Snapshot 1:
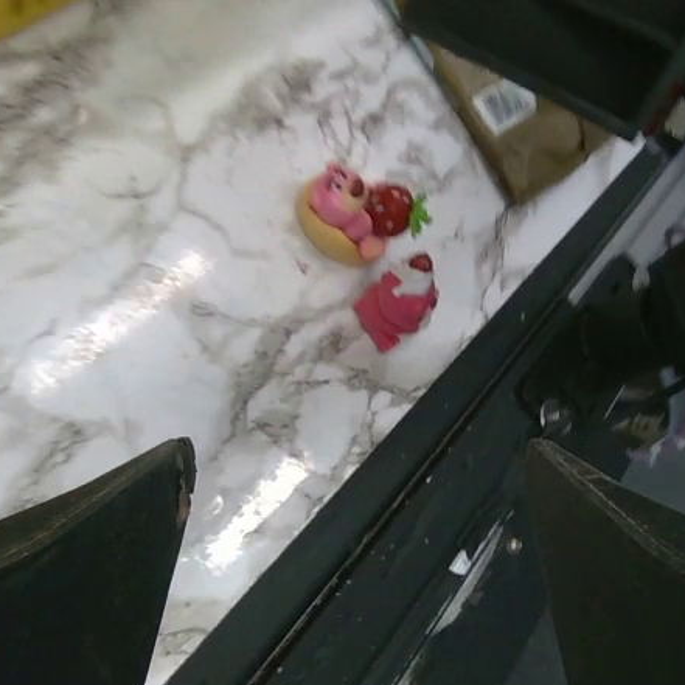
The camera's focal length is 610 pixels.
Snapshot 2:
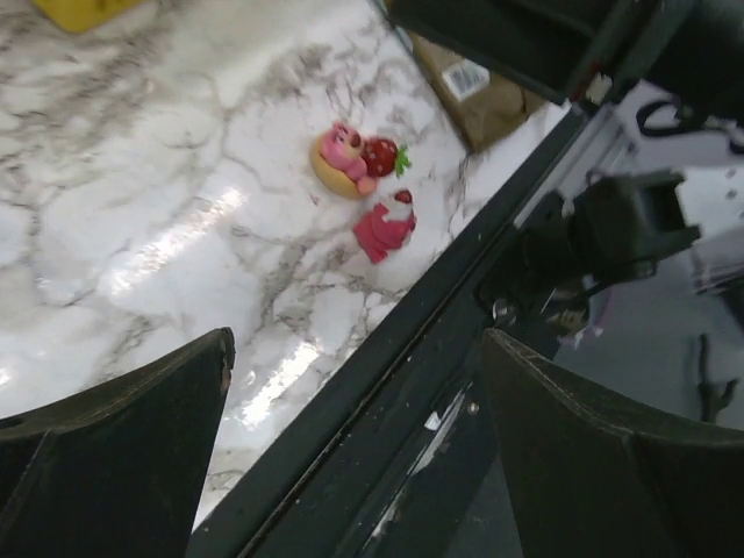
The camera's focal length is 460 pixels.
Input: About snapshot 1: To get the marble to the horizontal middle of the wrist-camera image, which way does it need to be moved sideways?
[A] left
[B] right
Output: [B] right
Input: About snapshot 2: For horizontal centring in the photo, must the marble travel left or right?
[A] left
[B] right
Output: [B] right
